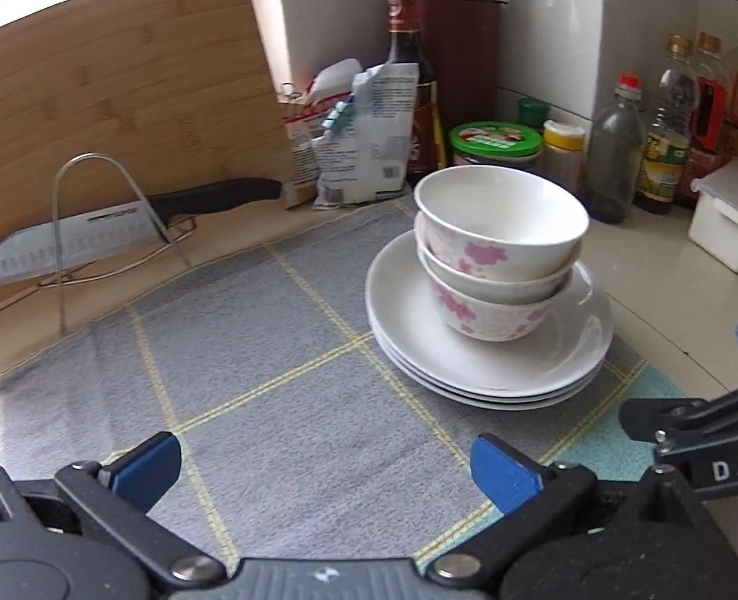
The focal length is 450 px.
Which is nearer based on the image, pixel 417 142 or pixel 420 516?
pixel 420 516

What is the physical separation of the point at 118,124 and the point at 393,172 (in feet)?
0.941

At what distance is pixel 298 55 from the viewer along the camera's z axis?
47.2 cm

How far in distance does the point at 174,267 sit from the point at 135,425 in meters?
0.190

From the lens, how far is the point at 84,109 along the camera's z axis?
0.314 meters

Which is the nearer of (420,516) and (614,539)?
(614,539)

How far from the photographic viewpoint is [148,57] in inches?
13.11

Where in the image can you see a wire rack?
(92, 216)

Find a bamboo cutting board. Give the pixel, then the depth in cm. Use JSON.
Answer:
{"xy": [92, 108], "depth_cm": 31.8}

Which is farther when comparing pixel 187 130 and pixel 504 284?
pixel 187 130

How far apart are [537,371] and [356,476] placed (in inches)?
5.59

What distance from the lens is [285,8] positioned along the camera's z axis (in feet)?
1.410

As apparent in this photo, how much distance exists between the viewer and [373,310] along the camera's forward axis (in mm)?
294

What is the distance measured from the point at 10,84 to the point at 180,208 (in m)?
0.213

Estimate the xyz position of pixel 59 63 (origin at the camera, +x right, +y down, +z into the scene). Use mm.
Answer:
(-268, -221, 288)

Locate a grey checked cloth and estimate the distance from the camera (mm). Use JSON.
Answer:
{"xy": [272, 348], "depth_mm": 334}

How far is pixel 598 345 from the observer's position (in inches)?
10.90

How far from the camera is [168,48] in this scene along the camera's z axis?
1.117ft

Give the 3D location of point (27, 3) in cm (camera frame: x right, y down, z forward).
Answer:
(-41.7, -39.7, 34.7)

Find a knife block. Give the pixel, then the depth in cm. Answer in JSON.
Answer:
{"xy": [457, 48], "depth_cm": 46.3}

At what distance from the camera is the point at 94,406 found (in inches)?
11.36
